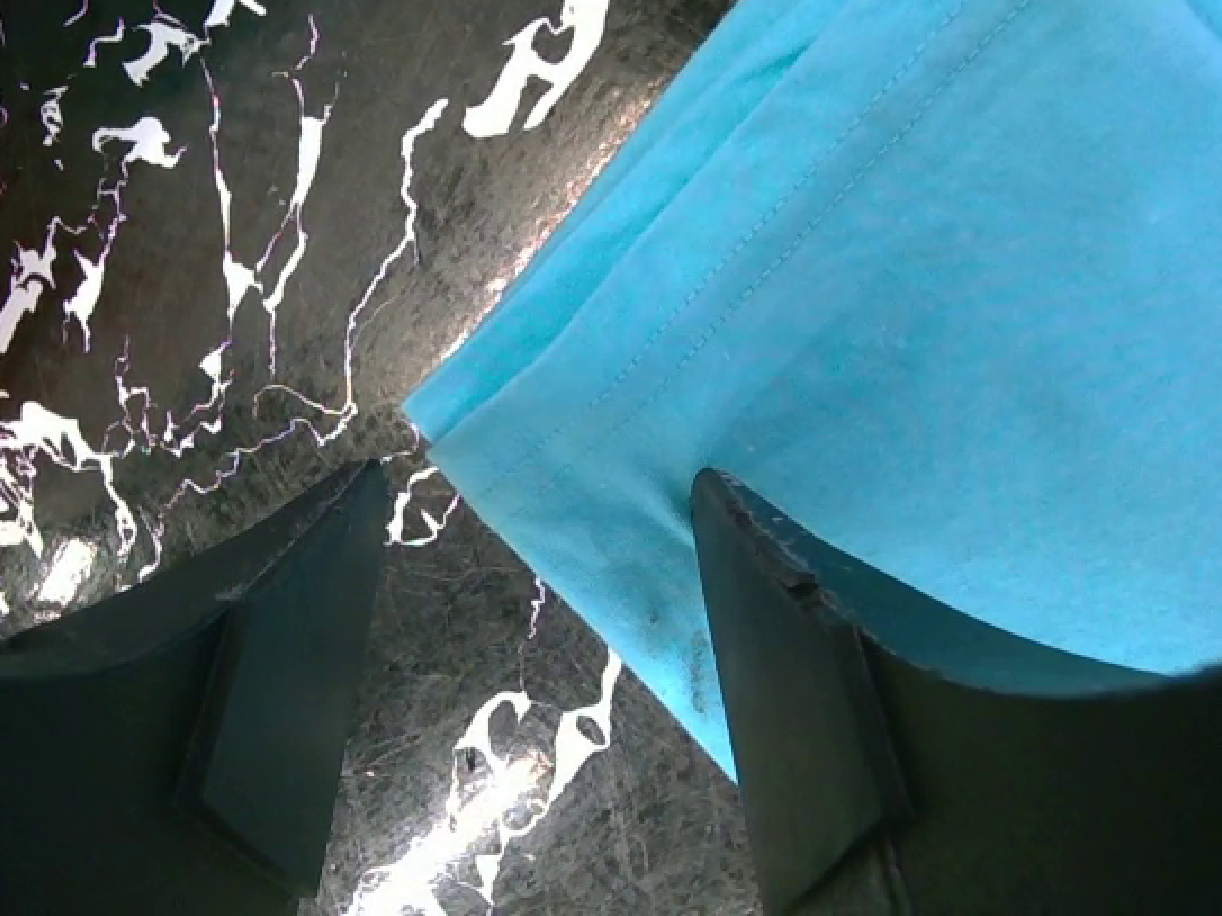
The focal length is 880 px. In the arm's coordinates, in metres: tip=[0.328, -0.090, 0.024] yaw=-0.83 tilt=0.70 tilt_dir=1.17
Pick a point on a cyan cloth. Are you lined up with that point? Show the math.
Cyan cloth: at (917, 264)
Spot straight below the gripper: (557, 477)
Gap right in the image ~ 0.056 m
Gap up in the image ~ 0.041 m
Image right, in the arm's axes = (cos(yaw), sin(yaw)) = (cos(-0.83), sin(-0.83)) = (0.675, -0.738)
Image up, in the arm's axes = (-sin(yaw), cos(yaw)) = (0.738, 0.675)
Move = gap right * image right + gap up * image up = 0.056 * (0.675, -0.738) + 0.041 * (0.738, 0.675) = (0.068, -0.014) m
Target = tip + move = (0.328, -0.090) + (0.068, -0.014) = (0.396, -0.104) m
Distance to move = sqrt(0.068**2 + (-0.014)**2) = 0.069 m
Lined up (within 0.02 m)? 0.069 >= 0.02, so no
